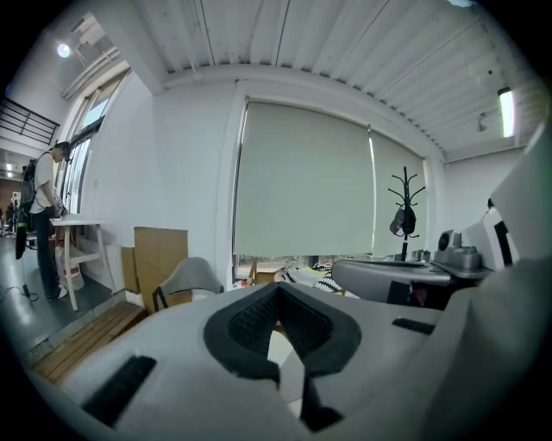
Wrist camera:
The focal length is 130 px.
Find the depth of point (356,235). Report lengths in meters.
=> ~1.448 meters
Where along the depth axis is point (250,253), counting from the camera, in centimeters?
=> ~130.5 centimeters
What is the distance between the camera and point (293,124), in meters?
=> ~1.303 meters
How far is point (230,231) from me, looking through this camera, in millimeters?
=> ~1211 millimeters
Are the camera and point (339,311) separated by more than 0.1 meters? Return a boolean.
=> false
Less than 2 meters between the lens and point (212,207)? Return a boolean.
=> true
